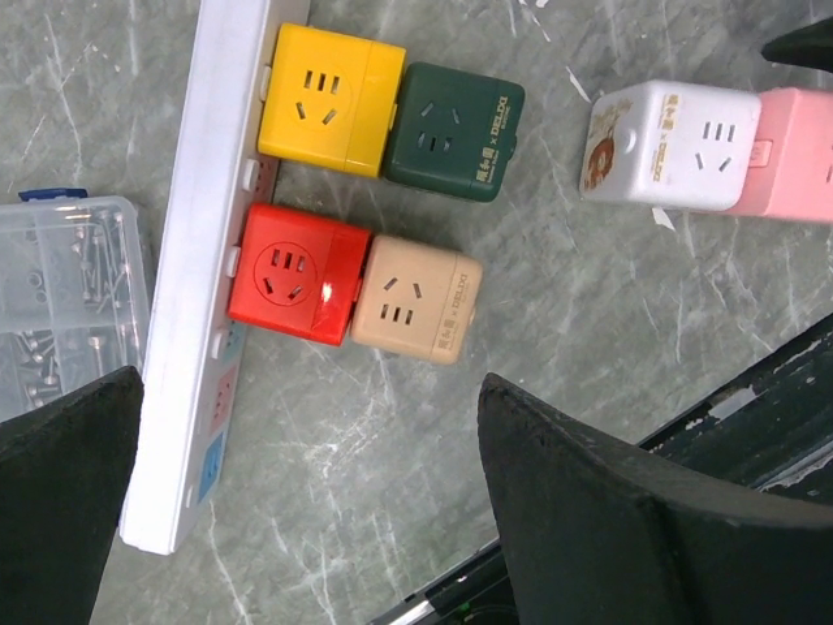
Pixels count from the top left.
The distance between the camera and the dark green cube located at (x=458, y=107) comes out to 26.3 cm.
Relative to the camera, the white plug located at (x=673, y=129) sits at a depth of 26.3 cm.
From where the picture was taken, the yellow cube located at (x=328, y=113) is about 25.8 cm away.
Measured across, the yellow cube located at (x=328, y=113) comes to 5.8 cm.
